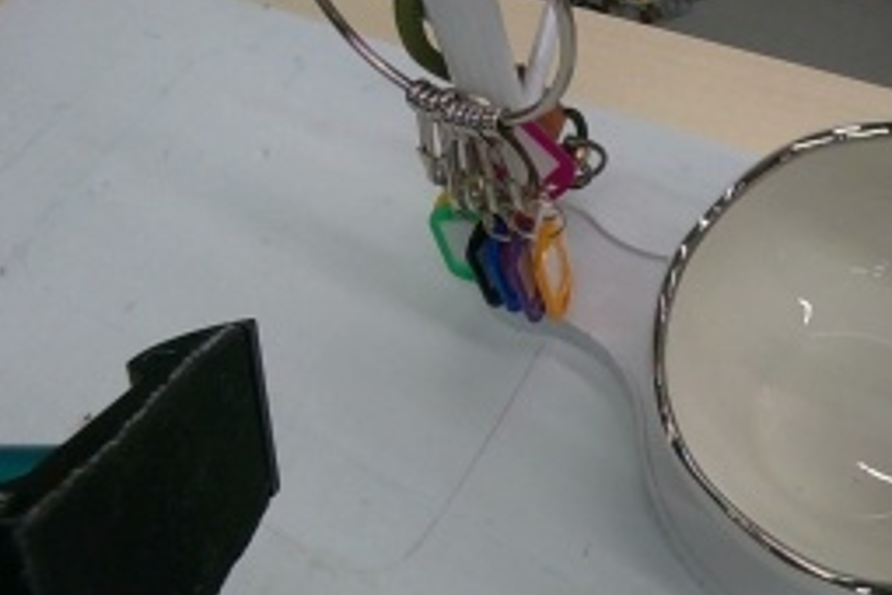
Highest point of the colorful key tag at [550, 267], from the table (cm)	6
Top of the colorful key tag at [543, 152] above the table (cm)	10
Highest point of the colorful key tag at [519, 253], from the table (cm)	6
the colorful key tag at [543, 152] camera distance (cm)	25
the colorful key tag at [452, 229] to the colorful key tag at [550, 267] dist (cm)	4
